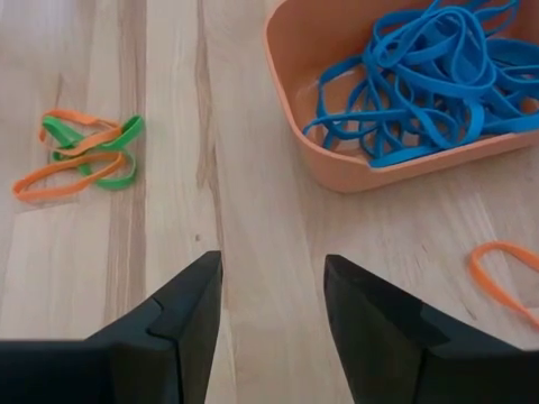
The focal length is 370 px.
how far forward along the gripper's pointing direction is the orange basket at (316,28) relative to the finger tips
[centimetres]
Answer: 13.0 cm
If you want to line up with the orange basket, is it a left or a right move?
Answer: right
